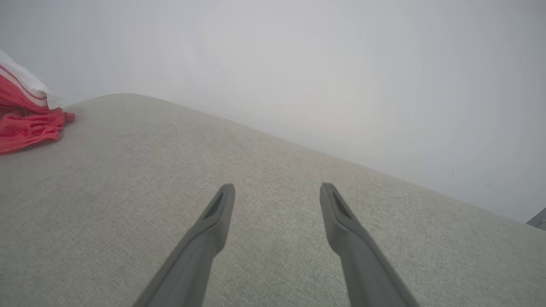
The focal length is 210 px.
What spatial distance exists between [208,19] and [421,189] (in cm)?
53.3

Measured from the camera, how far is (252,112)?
54.6 centimetres

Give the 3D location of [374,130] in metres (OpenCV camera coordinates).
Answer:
(0.210, -0.047, 0.431)

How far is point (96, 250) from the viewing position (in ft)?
0.60

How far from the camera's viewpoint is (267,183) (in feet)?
0.85

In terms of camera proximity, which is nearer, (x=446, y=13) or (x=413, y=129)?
(x=446, y=13)

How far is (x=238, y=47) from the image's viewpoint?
47.4cm

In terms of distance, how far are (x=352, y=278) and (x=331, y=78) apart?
1.336 ft

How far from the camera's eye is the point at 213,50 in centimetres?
50.7

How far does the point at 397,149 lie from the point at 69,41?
43.81 inches

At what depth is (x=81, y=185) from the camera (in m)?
0.24

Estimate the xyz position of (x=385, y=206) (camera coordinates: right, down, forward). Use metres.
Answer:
(0.135, 0.064, 0.250)

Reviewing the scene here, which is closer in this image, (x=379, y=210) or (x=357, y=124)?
(x=379, y=210)

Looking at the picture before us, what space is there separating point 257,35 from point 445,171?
47.2 cm

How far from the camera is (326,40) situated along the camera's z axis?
0.39m

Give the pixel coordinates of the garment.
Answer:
(25, 124)

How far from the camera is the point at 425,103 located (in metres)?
0.37
